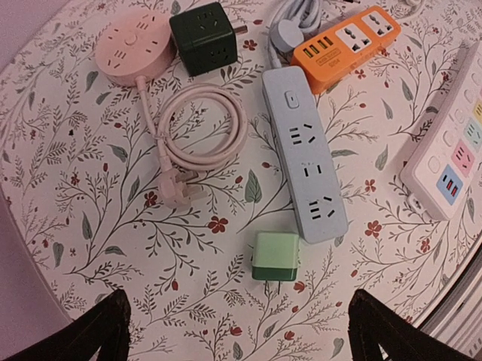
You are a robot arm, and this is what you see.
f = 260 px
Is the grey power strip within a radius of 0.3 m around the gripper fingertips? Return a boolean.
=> True
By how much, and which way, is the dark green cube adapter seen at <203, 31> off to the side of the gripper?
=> It's 0.035 m to the left.
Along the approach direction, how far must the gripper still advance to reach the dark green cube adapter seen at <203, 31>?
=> Still 0.197 m.
